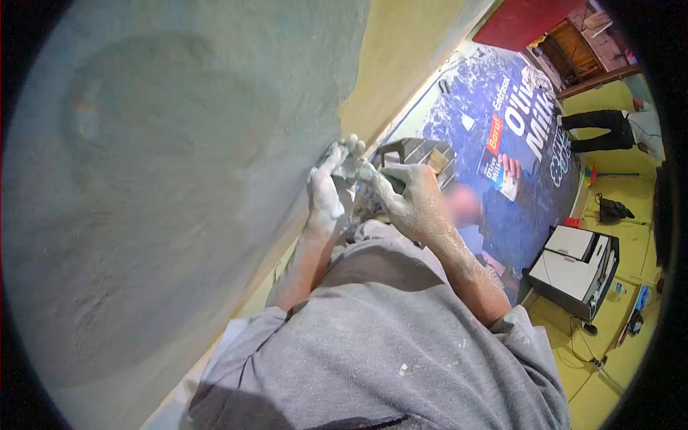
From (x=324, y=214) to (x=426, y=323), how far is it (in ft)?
0.668

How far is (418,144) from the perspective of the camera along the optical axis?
0.897 metres

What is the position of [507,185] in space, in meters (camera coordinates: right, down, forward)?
(1.364, -0.252, 1.338)

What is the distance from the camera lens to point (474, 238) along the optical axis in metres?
1.305

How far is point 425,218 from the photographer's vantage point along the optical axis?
0.716ft

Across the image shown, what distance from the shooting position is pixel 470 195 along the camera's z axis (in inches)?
53.28

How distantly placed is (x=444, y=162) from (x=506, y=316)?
81.0cm

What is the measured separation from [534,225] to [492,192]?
0.639 m

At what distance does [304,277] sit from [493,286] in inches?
11.59

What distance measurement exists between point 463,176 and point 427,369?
1500 mm

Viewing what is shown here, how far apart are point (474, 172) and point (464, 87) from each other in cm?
69.7

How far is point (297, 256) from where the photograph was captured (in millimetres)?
345

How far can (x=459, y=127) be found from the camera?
1306mm

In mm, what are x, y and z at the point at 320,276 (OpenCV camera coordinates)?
(-25, 99, 356)

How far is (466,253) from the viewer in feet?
0.730

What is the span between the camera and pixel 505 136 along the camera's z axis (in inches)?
51.19

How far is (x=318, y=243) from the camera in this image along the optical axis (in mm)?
338

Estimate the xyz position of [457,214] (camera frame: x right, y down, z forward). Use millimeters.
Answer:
(841, -19, 1360)
